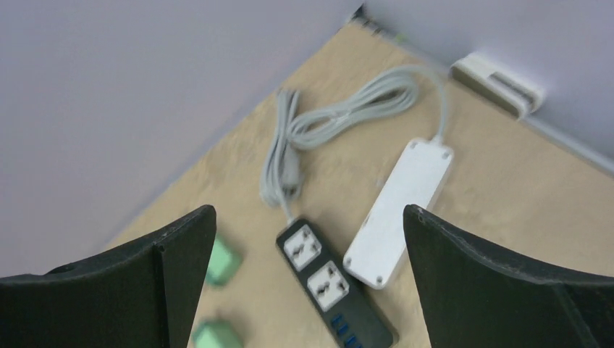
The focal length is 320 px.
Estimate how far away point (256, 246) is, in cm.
40.9
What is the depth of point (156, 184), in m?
0.517
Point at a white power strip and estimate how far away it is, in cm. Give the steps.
Position in the image: (418, 175)
Opposite edges: (360, 280), (438, 142)
Size in the image = √((438 - 360)² + (280 - 142)²) = 159 px
Physical size ≈ 16.4 cm
Distance = focal length × physical size / size in the image = 320 × 16.4 / 159 = 33.0 cm
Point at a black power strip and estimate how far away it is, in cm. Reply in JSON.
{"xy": [359, 328], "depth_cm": 28.8}
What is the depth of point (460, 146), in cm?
35.1
